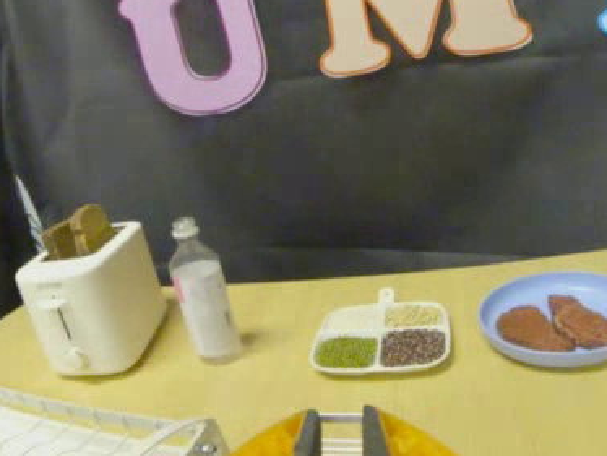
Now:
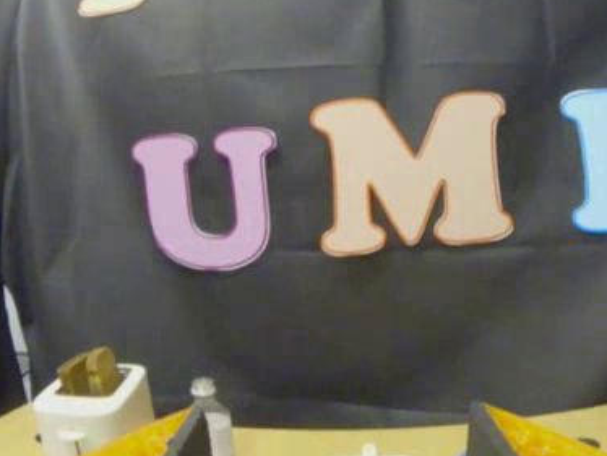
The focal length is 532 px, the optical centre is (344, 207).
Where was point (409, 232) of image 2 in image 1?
[416, 45]
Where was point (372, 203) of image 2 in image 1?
[370, 17]
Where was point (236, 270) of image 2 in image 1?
[238, 109]
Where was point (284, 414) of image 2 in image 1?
[304, 264]
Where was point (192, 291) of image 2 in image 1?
[197, 139]
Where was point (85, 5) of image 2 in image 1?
out of view
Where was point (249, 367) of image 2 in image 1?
[262, 215]
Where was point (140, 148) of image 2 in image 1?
[125, 3]
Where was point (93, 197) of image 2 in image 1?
[86, 61]
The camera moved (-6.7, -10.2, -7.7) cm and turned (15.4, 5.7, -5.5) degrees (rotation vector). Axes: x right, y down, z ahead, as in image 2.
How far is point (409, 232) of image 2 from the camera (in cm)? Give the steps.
Match in image 1: (416, 45)
Lens distortion: too large to triangulate
Depth ≈ 92.3 cm
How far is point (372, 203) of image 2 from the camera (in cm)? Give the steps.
Match in image 1: (370, 17)
Lens distortion: too large to triangulate
Depth ≈ 93.9 cm
